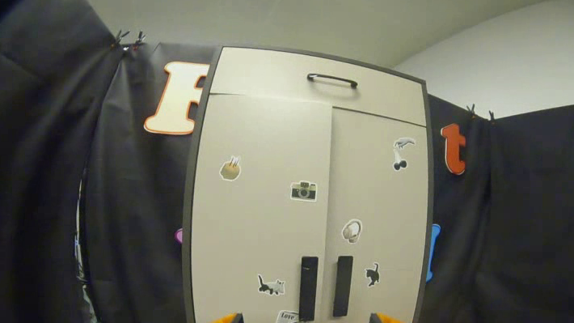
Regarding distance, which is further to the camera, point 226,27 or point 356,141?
point 226,27

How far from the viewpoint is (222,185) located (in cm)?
43.3

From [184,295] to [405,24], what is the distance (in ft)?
7.874

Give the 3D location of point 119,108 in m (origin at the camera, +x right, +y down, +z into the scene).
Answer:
(-0.572, -0.230, 0.739)

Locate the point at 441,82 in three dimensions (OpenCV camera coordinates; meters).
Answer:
(1.305, -0.855, 1.890)

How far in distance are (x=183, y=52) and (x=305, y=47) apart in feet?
5.961

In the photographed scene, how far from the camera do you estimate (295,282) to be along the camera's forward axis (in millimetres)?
410

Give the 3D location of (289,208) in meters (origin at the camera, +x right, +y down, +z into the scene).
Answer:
(0.003, 0.091, 0.438)

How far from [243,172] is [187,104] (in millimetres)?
489

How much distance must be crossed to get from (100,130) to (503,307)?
175.0 centimetres

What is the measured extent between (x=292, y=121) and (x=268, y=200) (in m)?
0.172

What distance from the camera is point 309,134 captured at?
1.580 ft

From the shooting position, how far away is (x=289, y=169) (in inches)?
17.97

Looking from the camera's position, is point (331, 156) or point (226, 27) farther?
point (226, 27)

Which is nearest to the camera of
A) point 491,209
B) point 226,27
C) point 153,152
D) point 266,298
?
point 266,298

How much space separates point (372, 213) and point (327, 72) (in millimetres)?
362

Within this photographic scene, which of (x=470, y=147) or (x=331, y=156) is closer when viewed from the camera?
(x=331, y=156)

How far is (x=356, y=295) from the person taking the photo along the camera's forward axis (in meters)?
0.423

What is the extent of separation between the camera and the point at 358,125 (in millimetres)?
508

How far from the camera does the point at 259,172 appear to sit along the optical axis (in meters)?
0.446

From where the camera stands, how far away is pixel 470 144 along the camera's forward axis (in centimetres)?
98.4

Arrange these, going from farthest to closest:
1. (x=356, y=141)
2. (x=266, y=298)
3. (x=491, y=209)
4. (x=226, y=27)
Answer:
(x=226, y=27), (x=491, y=209), (x=356, y=141), (x=266, y=298)

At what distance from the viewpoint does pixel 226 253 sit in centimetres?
40.8
